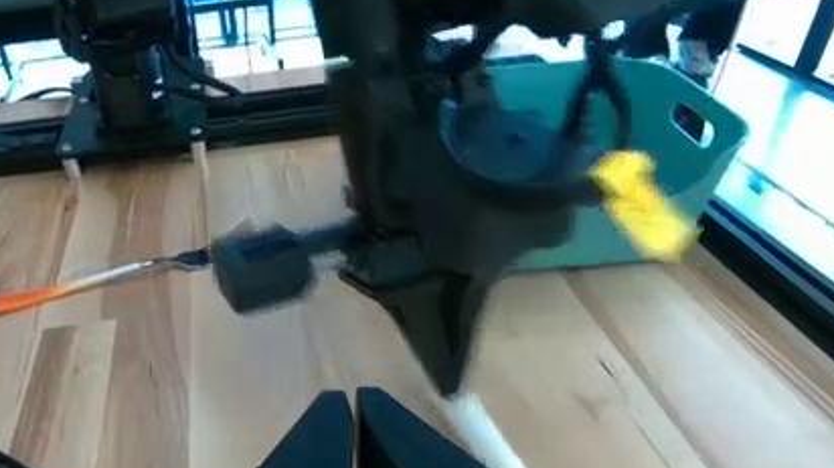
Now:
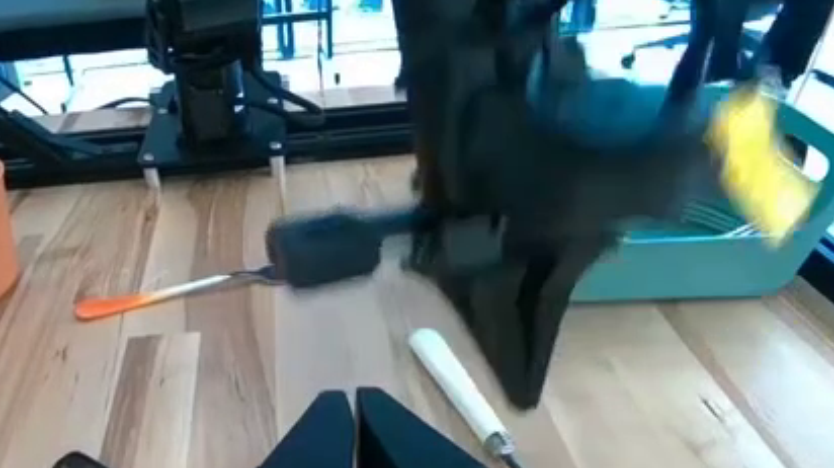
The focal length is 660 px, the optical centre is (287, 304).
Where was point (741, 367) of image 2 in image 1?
[635, 328]
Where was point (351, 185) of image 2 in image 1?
[272, 168]
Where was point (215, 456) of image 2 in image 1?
[126, 444]
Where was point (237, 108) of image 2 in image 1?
[156, 94]
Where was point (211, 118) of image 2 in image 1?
[129, 105]
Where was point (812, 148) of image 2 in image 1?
[702, 116]
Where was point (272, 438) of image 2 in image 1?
[183, 421]
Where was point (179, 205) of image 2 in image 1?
[98, 194]
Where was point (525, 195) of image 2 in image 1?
moved
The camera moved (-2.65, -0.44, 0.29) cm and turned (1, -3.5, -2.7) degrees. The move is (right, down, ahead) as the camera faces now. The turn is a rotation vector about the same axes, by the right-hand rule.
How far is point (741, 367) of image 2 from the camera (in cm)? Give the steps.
In image 1: (635, 328)
Lens distortion: small
Corrected for the turn = (635, 328) rotated by (-1, 3.5, 2.7) degrees = (687, 359)
Disparity in x = 687 − 741 = -54 px
Pixels from centre = 687 − 287 = 400 px
Depth = (focal length × move right − pixels from centre × move ahead) ÷ disparity = (660 × (-2.65) − 400 × 0.29) ÷ (-54) = (-1749 − 116) ÷ (-54) = -1865 ÷ (-54) = 34.5 cm
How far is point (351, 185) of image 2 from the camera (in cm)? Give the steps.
In image 1: (272, 168)
Lens distortion: small
Corrected for the turn = (272, 168) rotated by (-1, 3.5, 2.7) degrees = (318, 180)
Disparity in x = 318 − 351 = -33 px
Pixels from centre = 318 − 287 = 31 px
Depth = (focal length × move right − pixels from centre × move ahead) ÷ disparity = (660 × (-2.65) − 31 × 0.29) ÷ (-33) = (-1749 − 8.99) ÷ (-33) = -1757.99 ÷ (-33) = 53.3 cm
